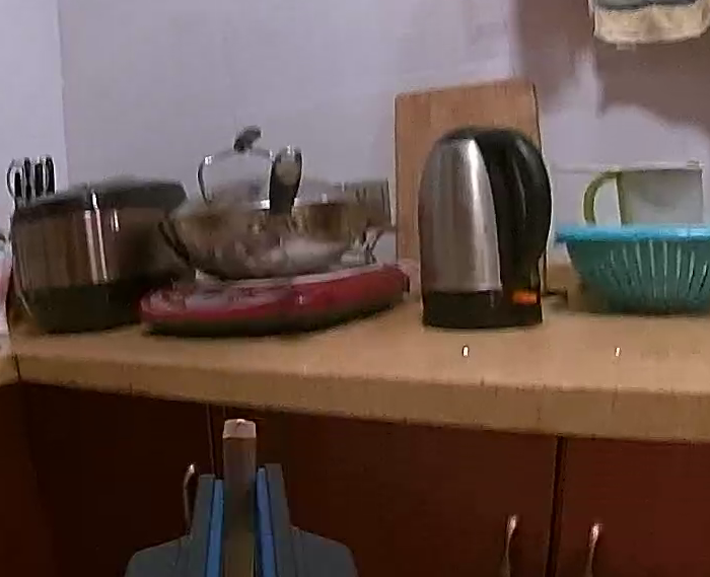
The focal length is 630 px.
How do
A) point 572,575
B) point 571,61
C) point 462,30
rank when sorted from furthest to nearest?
point 462,30 > point 571,61 > point 572,575

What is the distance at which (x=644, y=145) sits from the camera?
2.997 ft

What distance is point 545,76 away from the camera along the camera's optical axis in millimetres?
975

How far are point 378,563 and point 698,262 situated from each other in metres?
0.488

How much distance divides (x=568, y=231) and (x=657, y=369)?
0.300m

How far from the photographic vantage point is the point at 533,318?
70.9 cm

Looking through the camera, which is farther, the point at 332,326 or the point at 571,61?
the point at 571,61

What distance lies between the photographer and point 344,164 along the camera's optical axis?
116.4cm

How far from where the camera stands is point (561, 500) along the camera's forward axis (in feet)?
1.575

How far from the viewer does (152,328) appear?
82.2 centimetres

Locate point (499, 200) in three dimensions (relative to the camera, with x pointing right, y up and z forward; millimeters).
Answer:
(164, 99, 684)

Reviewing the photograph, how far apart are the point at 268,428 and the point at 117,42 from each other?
3.967 ft

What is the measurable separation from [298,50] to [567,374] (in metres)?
0.916

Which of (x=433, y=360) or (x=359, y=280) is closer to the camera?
(x=433, y=360)

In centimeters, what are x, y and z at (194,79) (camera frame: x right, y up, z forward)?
(-34.1, 47.0, 130.2)

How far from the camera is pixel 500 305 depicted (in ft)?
2.256

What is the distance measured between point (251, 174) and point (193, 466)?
371mm

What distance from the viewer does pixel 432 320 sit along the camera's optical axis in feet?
2.439

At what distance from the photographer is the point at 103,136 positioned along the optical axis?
1447mm

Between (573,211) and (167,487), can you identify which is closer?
(167,487)

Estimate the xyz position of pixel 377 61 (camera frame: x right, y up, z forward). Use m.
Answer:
(0.054, 0.419, 1.105)

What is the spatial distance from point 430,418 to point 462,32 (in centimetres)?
77.4

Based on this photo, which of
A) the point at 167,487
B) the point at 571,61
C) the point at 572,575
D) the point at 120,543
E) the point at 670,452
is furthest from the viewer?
the point at 571,61
